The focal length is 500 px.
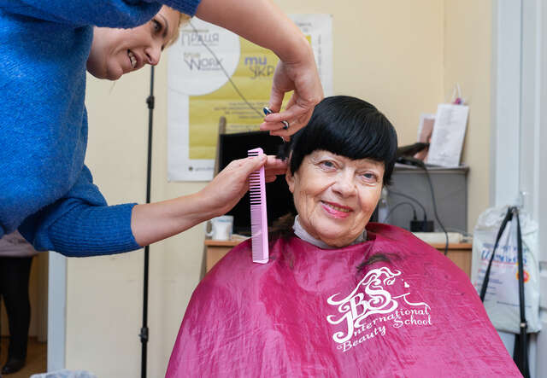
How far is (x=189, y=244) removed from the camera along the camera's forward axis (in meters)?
2.74

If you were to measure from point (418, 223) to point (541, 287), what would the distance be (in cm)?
60

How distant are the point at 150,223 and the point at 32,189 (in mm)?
290

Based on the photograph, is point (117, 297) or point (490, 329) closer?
point (490, 329)

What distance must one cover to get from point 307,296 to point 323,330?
108mm

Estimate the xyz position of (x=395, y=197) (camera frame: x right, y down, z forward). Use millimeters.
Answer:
(563, 39, 2332)

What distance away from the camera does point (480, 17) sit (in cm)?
219

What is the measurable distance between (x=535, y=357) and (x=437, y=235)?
0.56 metres

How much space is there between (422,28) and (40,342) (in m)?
3.54

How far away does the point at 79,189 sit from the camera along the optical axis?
0.98 meters

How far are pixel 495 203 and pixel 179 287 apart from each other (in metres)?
1.65

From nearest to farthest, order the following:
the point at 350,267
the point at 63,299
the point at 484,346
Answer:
the point at 484,346 → the point at 350,267 → the point at 63,299

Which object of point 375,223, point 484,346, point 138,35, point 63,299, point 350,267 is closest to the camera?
point 138,35

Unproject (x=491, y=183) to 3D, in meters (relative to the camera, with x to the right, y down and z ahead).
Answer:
(0.87, -0.02, 2.00)

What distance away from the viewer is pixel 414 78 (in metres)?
2.72

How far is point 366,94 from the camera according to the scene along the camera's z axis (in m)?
2.75

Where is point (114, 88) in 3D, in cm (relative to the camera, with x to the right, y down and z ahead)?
(-86, -55, 274)

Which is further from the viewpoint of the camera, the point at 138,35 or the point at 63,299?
the point at 63,299

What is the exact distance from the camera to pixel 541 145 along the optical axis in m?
1.77

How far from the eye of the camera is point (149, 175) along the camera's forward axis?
2.50 m

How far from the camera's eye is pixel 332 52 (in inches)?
108

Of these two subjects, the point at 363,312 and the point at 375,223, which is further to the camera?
the point at 375,223

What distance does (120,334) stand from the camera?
272cm
